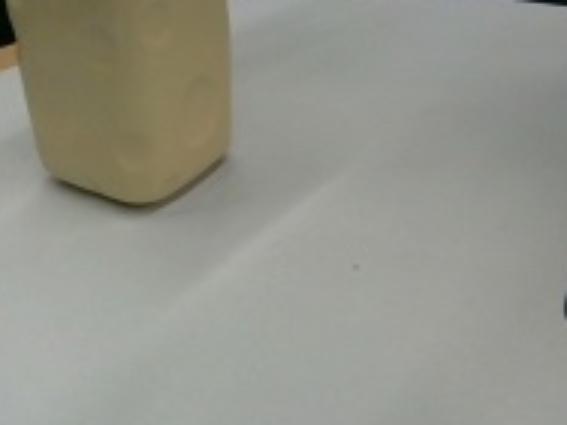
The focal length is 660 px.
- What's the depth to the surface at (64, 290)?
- Roughly 25.6 centimetres.
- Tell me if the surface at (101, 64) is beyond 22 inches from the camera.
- No.
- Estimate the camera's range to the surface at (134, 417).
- 20.6 centimetres, roughly.
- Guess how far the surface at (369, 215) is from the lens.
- Roughly 31.0 centimetres from the viewpoint.
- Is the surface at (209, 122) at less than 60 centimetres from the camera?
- Yes.
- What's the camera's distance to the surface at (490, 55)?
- About 48.2 centimetres.
